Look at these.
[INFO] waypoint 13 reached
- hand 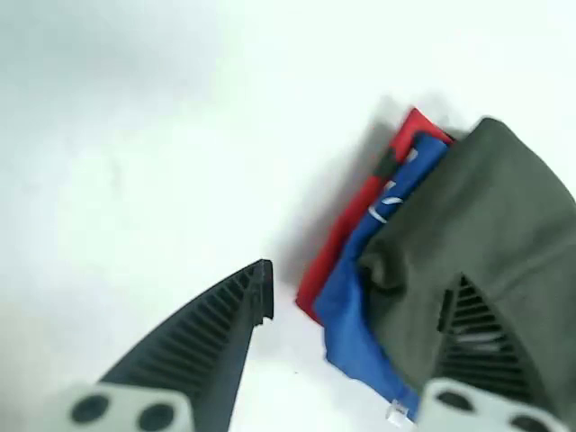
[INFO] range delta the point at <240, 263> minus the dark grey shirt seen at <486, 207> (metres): 0.050
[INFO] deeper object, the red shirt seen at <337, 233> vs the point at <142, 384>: red shirt seen at <337, 233>
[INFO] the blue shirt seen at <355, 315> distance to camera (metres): 0.206
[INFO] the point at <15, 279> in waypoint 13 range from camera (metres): 0.241
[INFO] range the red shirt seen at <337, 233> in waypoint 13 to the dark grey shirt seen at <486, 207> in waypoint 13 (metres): 0.079
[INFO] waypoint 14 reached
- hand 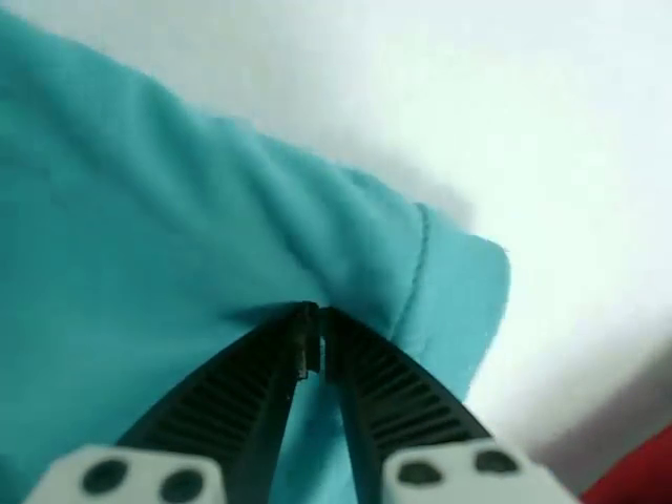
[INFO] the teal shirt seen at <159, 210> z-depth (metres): 0.121
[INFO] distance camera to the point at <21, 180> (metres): 0.114
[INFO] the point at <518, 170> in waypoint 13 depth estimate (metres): 0.213
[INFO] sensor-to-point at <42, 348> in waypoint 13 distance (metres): 0.249
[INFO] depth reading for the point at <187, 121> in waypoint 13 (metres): 0.241
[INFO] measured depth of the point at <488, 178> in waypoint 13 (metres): 0.209
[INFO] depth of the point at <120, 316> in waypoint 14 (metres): 0.128
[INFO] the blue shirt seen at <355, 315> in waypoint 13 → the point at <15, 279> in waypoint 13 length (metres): 0.198
